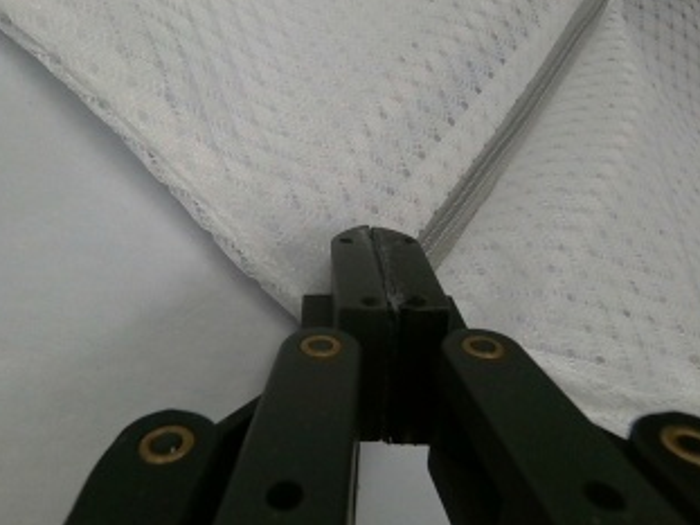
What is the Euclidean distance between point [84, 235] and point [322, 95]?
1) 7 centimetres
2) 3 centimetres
1
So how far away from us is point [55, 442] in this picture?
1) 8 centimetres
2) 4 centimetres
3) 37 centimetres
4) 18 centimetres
1
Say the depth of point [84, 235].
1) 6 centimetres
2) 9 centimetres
2
